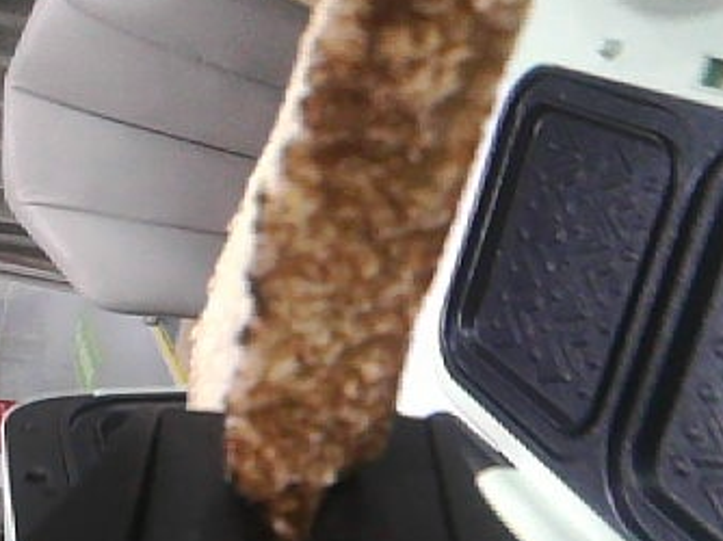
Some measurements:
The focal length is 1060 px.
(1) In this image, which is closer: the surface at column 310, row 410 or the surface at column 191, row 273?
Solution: The surface at column 310, row 410
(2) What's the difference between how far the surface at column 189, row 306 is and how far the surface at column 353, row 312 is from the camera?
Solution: 1362 mm
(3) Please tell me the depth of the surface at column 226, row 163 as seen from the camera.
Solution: 1518 mm
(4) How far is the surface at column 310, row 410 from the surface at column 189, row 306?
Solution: 1380 mm
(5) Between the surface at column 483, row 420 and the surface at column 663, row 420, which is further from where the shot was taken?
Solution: The surface at column 483, row 420
